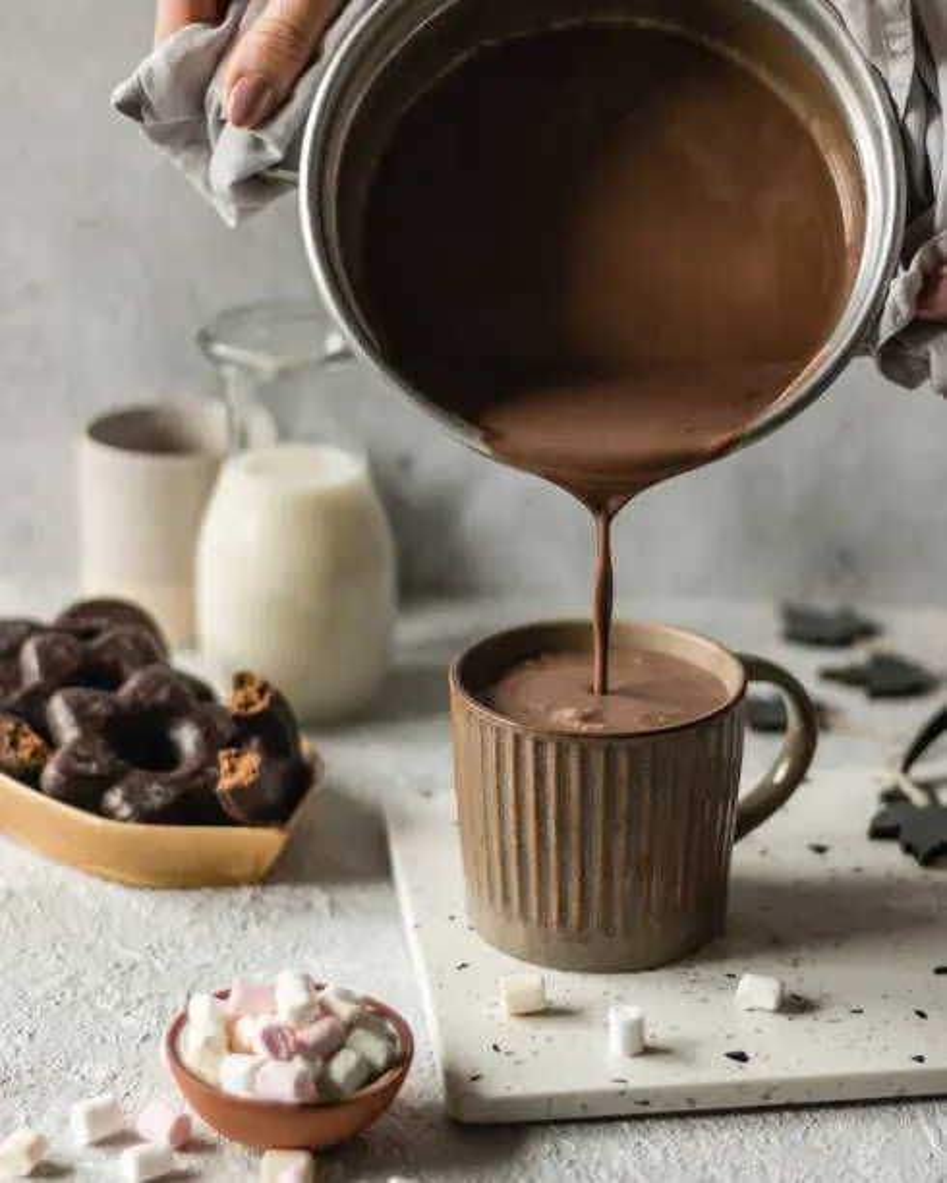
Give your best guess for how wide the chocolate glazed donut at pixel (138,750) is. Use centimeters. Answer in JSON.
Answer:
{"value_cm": 5.5}
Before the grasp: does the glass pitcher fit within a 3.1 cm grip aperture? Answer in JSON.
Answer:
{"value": false}
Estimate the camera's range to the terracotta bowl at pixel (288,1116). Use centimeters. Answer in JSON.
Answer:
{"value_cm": 95.2}
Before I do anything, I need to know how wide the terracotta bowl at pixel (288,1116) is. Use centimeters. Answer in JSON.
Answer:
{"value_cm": 5.9}
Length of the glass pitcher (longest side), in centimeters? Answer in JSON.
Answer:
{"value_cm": 15.7}
